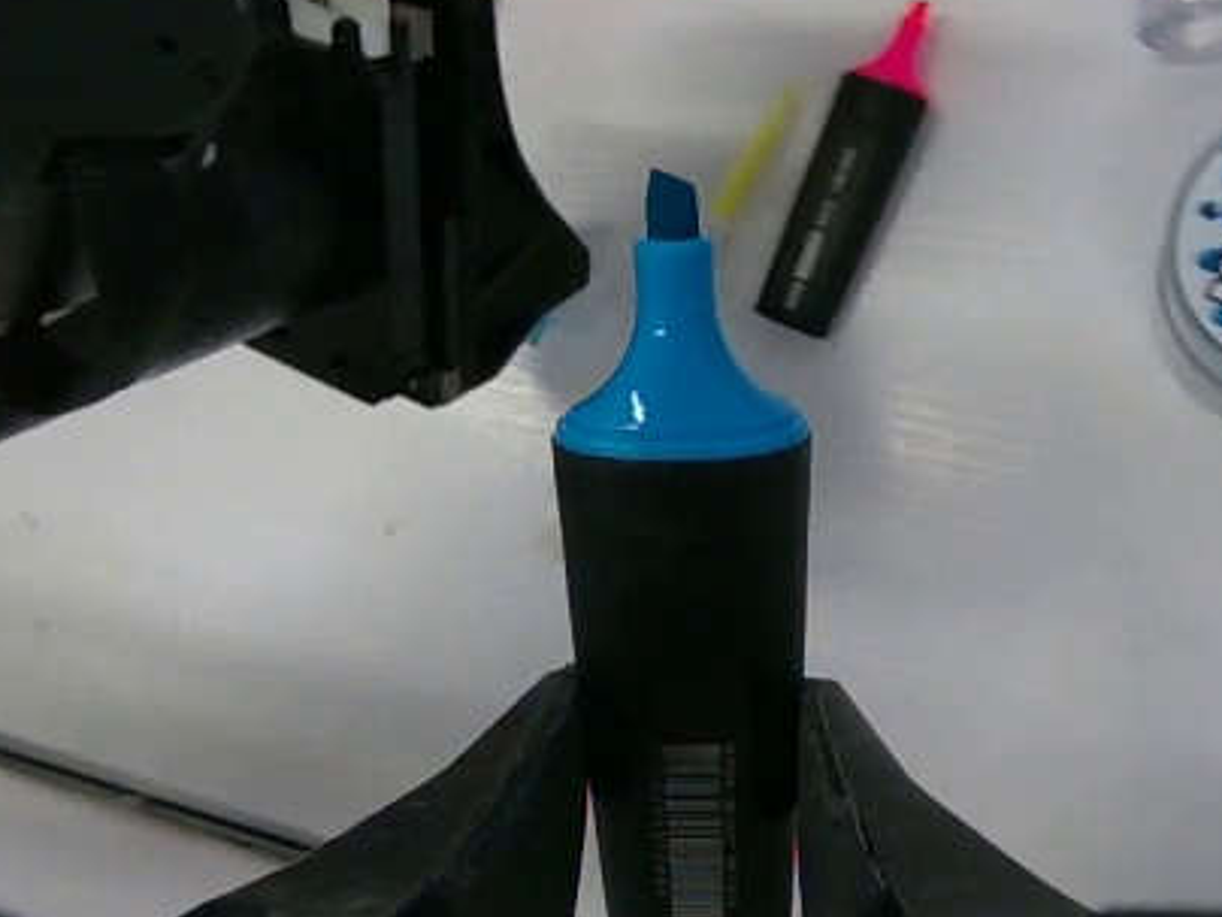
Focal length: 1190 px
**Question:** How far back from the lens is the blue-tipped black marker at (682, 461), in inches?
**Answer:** Its depth is about 4.7 inches.

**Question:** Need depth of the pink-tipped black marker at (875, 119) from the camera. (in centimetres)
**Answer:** That's 33.4 centimetres.

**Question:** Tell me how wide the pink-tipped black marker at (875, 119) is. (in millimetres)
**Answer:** Just about 24 millimetres.

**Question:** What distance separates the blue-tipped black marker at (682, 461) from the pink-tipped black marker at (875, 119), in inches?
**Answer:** Roughly 9.7 inches.

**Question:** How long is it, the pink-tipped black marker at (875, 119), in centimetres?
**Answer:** About 9.9 centimetres, I think.

